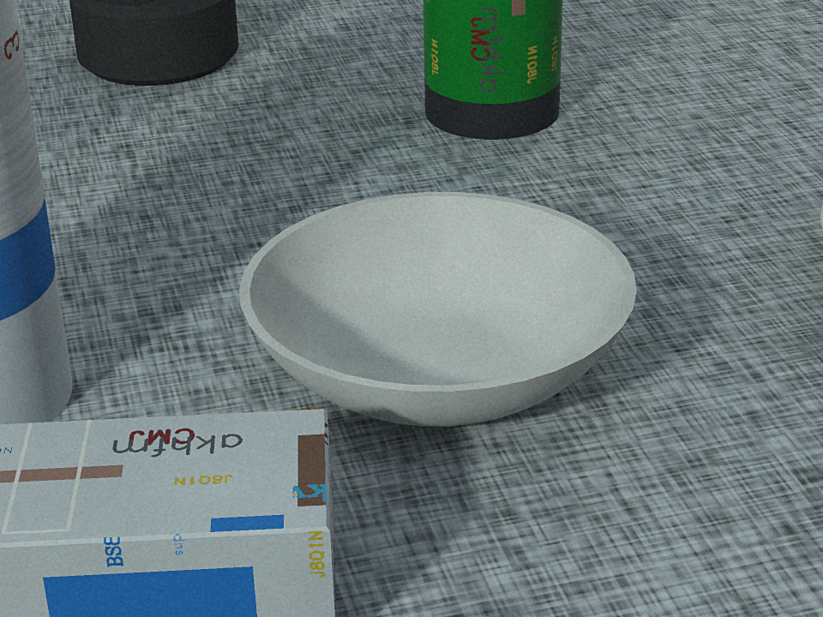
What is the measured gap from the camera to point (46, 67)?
0.710m

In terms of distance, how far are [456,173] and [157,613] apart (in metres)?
0.270

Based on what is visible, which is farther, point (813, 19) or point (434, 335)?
point (813, 19)

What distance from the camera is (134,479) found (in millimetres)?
393

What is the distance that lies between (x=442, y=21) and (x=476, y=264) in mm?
134

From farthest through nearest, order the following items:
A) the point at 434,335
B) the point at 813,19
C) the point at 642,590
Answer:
the point at 813,19, the point at 434,335, the point at 642,590

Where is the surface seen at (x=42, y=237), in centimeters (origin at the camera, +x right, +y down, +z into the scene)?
(-10.3, -2.0, 46.0)

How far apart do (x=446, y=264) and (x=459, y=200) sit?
0.021 metres

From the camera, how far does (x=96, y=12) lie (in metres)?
0.677

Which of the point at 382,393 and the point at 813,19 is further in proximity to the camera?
the point at 813,19

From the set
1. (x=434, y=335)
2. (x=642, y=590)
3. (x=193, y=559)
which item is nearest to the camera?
(x=193, y=559)

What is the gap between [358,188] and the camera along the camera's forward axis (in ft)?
1.986

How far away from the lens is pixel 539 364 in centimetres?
49.4

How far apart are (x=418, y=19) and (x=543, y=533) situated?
37.1cm

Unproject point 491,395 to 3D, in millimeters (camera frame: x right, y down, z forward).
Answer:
(21, 23, 439)

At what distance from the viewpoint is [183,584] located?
382 millimetres

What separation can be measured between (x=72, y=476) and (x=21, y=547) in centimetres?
2.6

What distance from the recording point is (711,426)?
47.2 cm

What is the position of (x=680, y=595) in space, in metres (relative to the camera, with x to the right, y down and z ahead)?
(0.067, 0.071, 0.410)

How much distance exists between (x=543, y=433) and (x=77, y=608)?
0.487 ft

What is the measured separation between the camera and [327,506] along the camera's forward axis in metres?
0.384

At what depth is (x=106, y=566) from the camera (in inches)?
14.89
